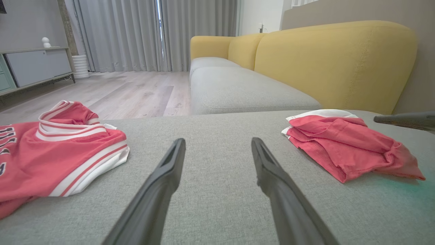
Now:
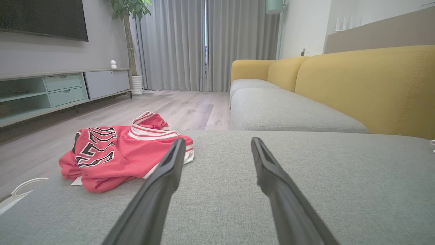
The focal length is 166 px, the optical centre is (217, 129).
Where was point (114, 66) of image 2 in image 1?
[47, 45]
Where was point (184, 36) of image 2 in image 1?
[133, 8]
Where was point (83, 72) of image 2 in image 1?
[3, 53]
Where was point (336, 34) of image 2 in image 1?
[292, 10]
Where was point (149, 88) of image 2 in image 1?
[96, 70]
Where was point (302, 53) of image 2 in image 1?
[260, 30]
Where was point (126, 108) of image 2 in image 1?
[68, 95]
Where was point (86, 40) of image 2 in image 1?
[3, 12]
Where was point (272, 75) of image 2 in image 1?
[232, 52]
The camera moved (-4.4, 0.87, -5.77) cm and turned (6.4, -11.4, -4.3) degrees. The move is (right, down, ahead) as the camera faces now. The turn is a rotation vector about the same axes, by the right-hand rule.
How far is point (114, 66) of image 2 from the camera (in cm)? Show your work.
Match in image 1: (47, 45)
Lens distortion: too large to triangulate
Depth by eye ≈ 271.2 cm
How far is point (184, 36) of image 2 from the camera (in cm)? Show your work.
Match in image 1: (133, 8)
Lens distortion: too large to triangulate
Depth by eye ≈ 354.8 cm
